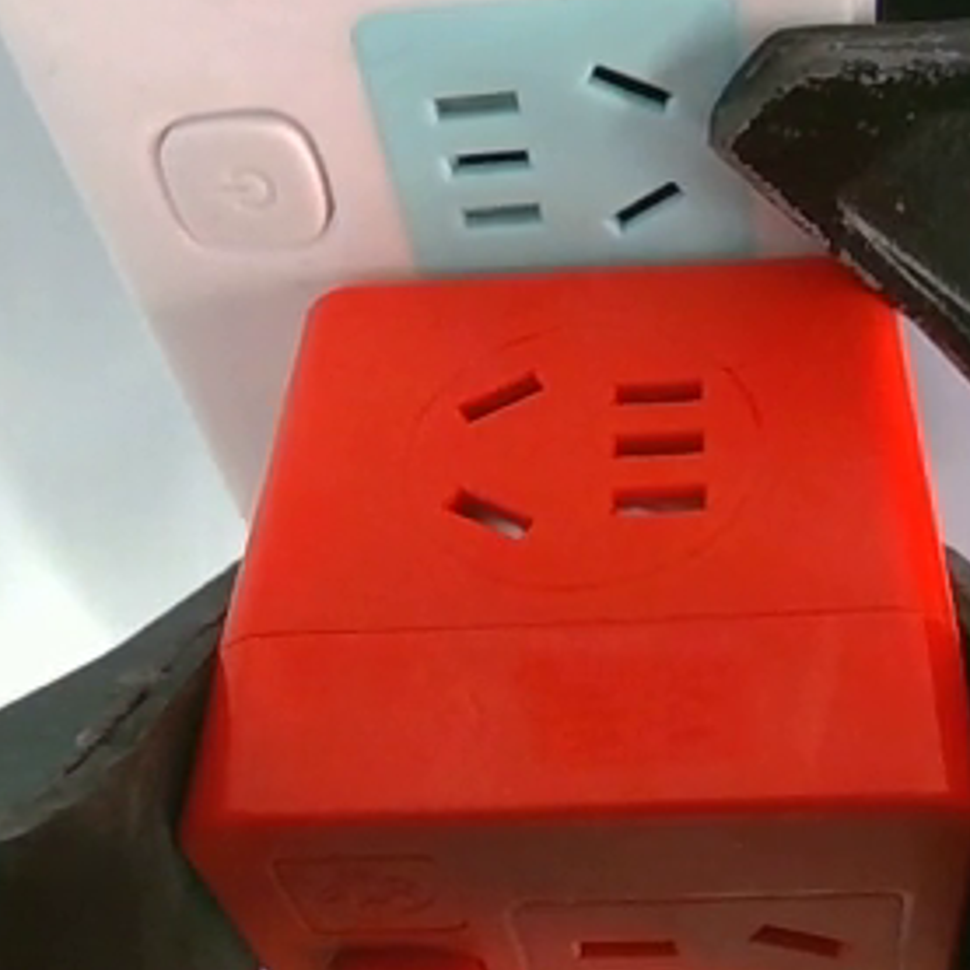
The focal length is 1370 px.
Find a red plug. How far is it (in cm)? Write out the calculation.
Position in the image: (590, 793)
Edge pixels: (223, 686), (961, 673)
Span in pixels = sqrt((961 - 223)**2 + (686 - 673)**2) = 738 px
Physical span ~ 5.7 cm
Depth = focal length * physical span / span in pixels = 1370 * 5.7 / 738 = 10.6 cm
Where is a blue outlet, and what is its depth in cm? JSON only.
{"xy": [544, 124], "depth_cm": 11.9}
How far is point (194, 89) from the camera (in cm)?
12.0
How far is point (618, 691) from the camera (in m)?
0.102
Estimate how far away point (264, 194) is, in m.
0.128
